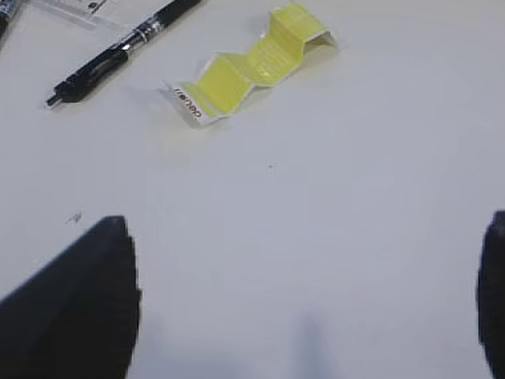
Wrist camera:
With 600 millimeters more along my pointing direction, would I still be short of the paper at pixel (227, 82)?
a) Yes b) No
b
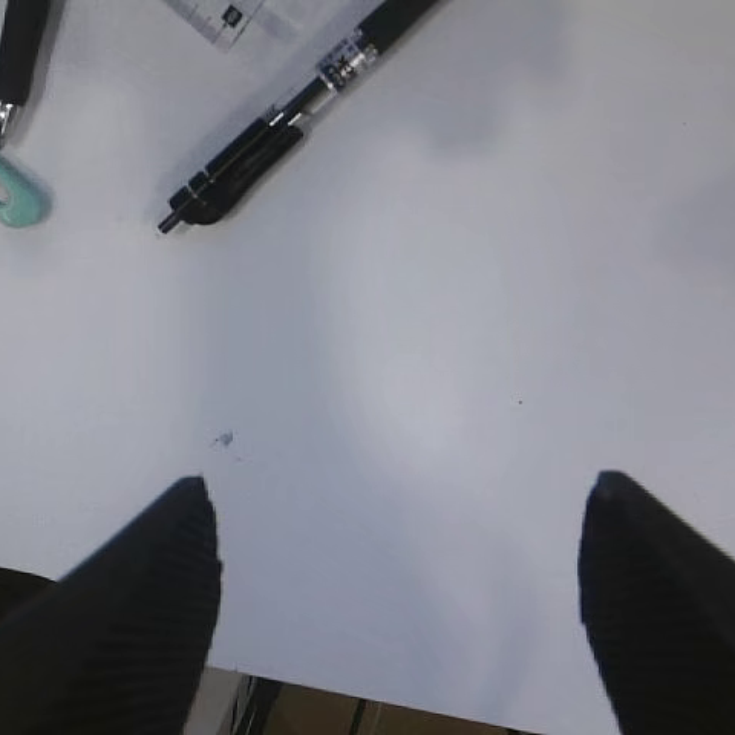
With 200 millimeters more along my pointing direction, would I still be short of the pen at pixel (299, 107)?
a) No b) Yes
a
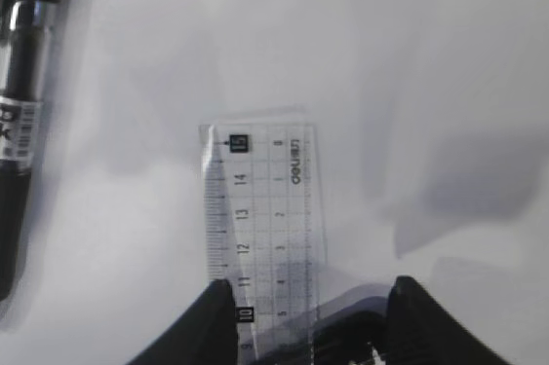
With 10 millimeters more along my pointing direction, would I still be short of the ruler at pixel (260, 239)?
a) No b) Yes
b
